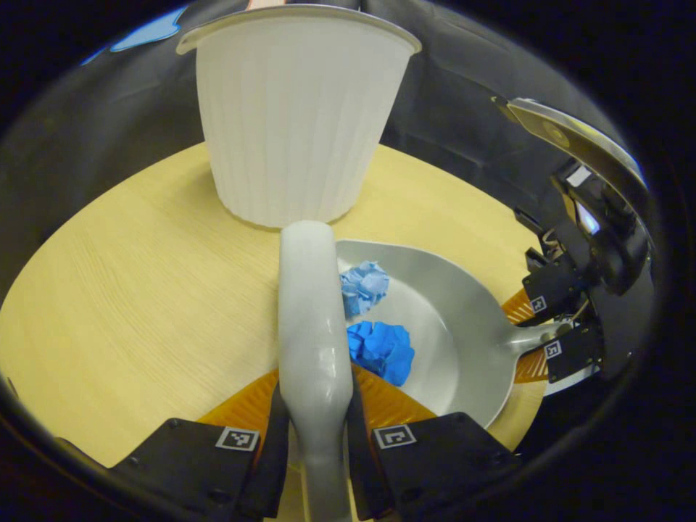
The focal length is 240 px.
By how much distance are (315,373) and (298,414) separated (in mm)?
28

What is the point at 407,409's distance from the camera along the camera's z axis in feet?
0.272

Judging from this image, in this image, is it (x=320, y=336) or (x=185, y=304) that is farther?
(x=185, y=304)

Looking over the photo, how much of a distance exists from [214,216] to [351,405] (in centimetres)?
28.1

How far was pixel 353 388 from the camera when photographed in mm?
106

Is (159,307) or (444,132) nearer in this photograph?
(159,307)

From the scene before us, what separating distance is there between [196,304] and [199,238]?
0.097 meters

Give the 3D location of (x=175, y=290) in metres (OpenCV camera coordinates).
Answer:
(-0.178, 0.035, 0.187)

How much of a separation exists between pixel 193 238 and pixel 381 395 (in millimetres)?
266

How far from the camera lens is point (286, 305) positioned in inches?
4.70

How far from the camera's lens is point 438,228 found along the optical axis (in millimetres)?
334

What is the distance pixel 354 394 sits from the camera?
10.0 centimetres

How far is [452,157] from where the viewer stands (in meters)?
0.572

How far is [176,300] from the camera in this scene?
0.181 metres

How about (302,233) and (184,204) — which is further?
(184,204)

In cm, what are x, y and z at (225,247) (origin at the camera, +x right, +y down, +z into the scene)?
(-13.9, -1.8, 23.3)

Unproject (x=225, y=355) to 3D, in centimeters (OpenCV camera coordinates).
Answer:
(-10.7, 9.7, 16.8)

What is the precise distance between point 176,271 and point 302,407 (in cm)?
21.2

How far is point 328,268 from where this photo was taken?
0.446 feet

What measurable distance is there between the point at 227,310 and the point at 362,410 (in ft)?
0.546

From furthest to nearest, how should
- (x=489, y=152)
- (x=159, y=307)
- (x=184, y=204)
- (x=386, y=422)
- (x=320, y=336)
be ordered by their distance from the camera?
(x=489, y=152) > (x=184, y=204) > (x=159, y=307) > (x=320, y=336) > (x=386, y=422)

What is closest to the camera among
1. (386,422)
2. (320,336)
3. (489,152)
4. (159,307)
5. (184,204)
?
(386,422)

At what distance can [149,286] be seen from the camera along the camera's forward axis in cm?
17.9
